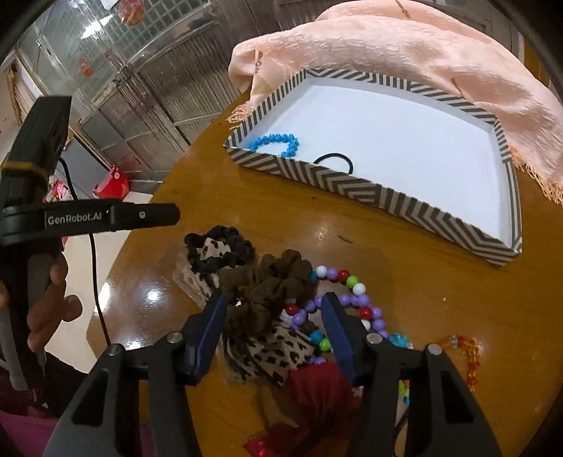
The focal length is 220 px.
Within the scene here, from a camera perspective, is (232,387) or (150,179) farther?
(150,179)

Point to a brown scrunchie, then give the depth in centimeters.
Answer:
(271,285), 14.9 centimeters

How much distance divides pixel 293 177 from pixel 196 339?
18.3cm

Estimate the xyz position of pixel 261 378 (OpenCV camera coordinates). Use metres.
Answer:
(-0.008, 0.109, 0.145)

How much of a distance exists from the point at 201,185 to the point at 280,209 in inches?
5.06

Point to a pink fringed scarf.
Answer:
(404, 46)

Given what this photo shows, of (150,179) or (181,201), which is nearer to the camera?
(181,201)

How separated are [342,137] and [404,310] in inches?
7.95

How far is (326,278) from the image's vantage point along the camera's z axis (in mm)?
166

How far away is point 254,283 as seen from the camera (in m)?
0.157

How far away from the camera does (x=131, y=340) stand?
197mm

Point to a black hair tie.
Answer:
(334, 160)

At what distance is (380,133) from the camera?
0.216 m

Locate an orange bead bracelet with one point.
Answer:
(470,351)

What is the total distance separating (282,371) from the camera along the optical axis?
0.133 metres

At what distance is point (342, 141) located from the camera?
0.227 m

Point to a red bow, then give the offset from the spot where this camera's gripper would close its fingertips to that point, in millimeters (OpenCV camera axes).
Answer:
(312, 397), offset (26, 67, -17)

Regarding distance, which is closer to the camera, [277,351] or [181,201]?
[277,351]

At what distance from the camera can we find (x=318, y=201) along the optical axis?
0.670 ft

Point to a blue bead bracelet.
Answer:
(276,138)

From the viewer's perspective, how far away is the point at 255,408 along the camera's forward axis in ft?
0.438

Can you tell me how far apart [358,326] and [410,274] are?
0.319 ft

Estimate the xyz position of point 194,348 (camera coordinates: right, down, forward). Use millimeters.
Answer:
(-30, 41, 71)
